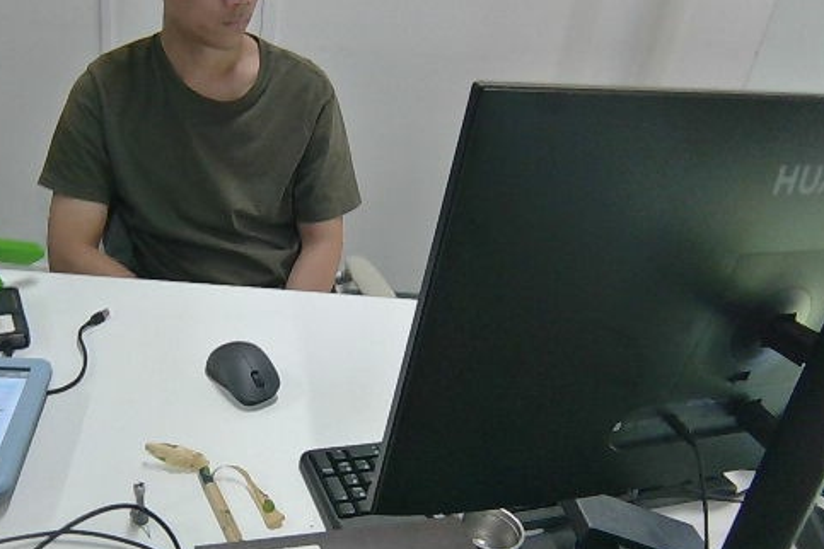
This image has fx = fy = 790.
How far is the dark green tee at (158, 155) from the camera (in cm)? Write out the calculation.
Actual size ≈ 49.6 cm
Edges: (50, 148), (352, 170)
Size in pixels = √((352 - 50)² + (170 - 148)²) = 303 px
Depth = focal length × actual size / size in pixels = 790 × 49.6 / 303 = 129.3 cm
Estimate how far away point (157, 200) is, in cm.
128.2
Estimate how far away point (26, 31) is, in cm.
210.0
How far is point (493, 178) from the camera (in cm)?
42.7
